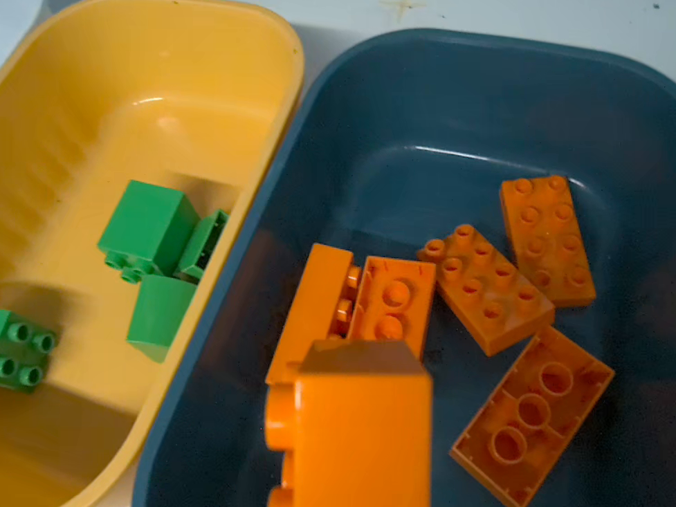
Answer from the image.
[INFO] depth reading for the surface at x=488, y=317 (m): 0.189
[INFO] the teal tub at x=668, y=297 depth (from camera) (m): 0.173
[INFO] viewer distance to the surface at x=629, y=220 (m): 0.222
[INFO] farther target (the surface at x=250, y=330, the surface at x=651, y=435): surface at x=250, y=330
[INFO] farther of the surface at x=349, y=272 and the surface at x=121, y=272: surface at x=121, y=272
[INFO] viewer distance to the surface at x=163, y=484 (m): 0.154
